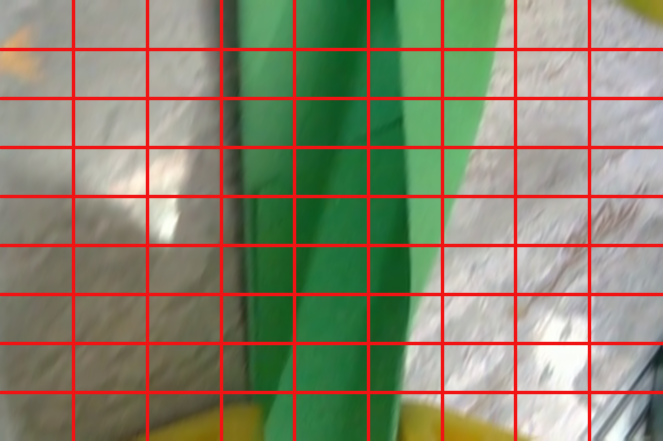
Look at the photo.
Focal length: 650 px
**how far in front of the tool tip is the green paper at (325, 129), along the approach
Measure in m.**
0.013 m

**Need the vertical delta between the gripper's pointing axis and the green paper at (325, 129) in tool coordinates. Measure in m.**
0.042 m up

